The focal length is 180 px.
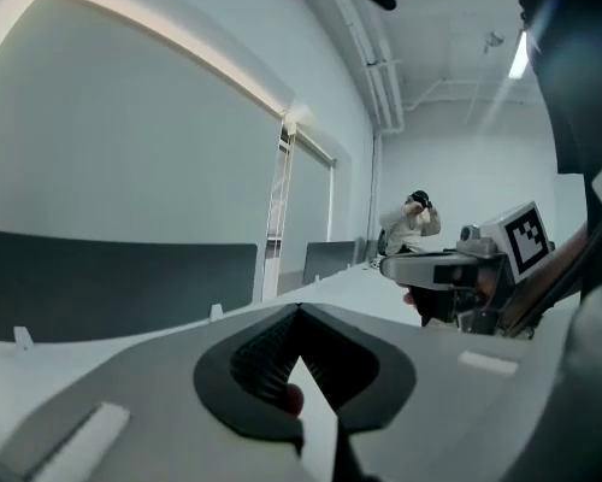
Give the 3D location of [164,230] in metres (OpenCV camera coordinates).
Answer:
(-0.468, -0.025, 0.540)

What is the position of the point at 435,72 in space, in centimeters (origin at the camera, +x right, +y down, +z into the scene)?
(213.8, -256.0, 174.2)

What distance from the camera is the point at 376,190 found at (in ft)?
8.512

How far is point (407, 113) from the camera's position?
241.7cm

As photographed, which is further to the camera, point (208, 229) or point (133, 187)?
point (208, 229)

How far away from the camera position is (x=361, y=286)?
3.728 ft

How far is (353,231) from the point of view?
1821 millimetres

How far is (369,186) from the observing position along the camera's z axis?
2392 millimetres

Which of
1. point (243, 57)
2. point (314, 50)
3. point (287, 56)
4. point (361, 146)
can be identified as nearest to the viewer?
point (243, 57)

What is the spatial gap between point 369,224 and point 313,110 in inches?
75.80

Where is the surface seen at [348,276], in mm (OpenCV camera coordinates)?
(359, 274, 1362)

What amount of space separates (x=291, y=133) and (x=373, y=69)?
1.433 m

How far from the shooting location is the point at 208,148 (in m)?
0.619

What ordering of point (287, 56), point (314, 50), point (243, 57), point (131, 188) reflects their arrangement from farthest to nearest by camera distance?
1. point (314, 50)
2. point (287, 56)
3. point (243, 57)
4. point (131, 188)

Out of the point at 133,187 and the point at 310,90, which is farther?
the point at 310,90

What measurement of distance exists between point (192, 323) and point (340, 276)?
1046mm

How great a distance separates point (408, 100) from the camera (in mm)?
2267

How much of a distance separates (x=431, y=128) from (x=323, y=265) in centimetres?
302.9

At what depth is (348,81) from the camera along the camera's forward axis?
58.69 inches

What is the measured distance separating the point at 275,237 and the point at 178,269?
0.711 m

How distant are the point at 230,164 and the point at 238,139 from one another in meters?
0.132

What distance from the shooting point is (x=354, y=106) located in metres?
1.690

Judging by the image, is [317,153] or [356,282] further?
[317,153]
